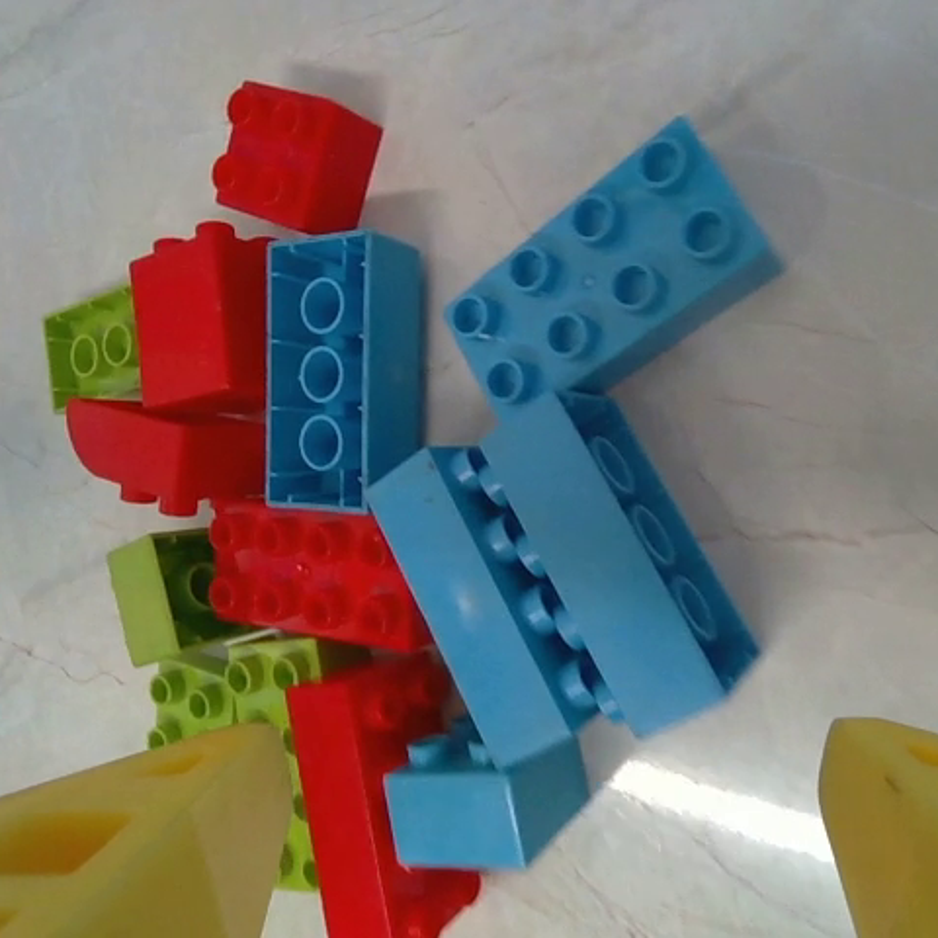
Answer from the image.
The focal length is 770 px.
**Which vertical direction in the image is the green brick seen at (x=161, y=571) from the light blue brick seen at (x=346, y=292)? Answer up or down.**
down

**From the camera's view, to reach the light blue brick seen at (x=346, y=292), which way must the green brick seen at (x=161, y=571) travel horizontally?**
right

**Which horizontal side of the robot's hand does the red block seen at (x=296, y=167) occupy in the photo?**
left

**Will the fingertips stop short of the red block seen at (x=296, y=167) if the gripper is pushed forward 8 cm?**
yes

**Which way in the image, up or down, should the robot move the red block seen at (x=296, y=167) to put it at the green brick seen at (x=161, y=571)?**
down

